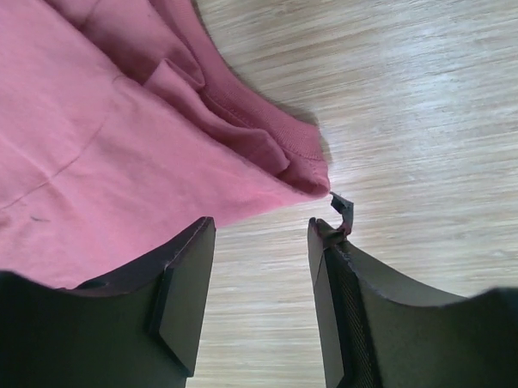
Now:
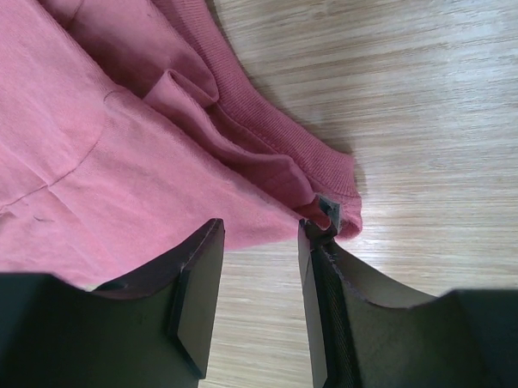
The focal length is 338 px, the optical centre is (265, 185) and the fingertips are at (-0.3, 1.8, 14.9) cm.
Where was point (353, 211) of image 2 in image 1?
[321, 173]
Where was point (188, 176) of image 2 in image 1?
[180, 157]
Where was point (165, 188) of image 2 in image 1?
[158, 172]
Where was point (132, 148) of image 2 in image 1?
[131, 132]
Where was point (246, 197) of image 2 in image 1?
[232, 169]
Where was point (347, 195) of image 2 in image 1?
[315, 159]
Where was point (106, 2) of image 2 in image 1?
[113, 8]
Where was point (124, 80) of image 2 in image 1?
[126, 72]
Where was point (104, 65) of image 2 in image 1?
[111, 57]
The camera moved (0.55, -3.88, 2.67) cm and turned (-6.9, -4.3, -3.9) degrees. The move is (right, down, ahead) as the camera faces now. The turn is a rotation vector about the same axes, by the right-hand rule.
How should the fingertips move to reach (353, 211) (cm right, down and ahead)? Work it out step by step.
In image 1: (321, 173)
Lens distortion: small
Corrected for the turn = (321, 173) rotated by (6.9, 4.3, 3.9) degrees = (350, 136)
Shift in y = 136 - 211 = -75 px
Pixels from centre = 136 - 185 = -49 px
Depth = (focal length * move down - pixels from centre * move ahead) / shift = (338 * (-3.88) - (-49) * 2.67) / (-75) = (-1311.44 - (-130.83)) / (-75) = -1180.61 / (-75) = 15.7 cm
Right of the camera = (x - centre x) * depth / focal length = (353 - 265) * 15.7 / 338 = 4.1 cm
Down from the camera = (y - centre y) * depth / focal length = (211 - 185) * 15.7 / 338 = 1.2 cm
From the fingertips = (right, down, depth) - fingertips = (4.1, 1.2, 15.7) - (-0.3, 1.8, 14.9) = (4.4, -0.6, 0.8) cm
If I closed now, would that point be between the fingertips? maybe
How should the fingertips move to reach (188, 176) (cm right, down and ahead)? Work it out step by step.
In image 1: (180, 157)
Lens distortion: small
Corrected for the turn = (180, 157) rotated by (6.9, 4.3, 3.9) degrees = (209, 111)
Shift in y = 111 - 176 = -65 px
Pixels from centre = 111 - 185 = -74 px
Depth = (focal length * move down - pixels from centre * move ahead) / shift = (338 * (-3.88) - (-74) * 2.67) / (-65) = (-1311.44 - (-197.58)) / (-65) = -1113.86 / (-65) = 17.1 cm
Right of the camera = (x - centre x) * depth / focal length = (188 - 265) * 17.1 / 338 = -3.9 cm
Down from the camera = (y - centre y) * depth / focal length = (176 - 185) * 17.1 / 338 = -0.5 cm
From the fingertips = (right, down, depth) - fingertips = (-3.9, -0.5, 17.1) - (-0.3, 1.8, 14.9) = (-3.6, -2.3, 2.2) cm
If I closed now, would that point be between the fingertips? no
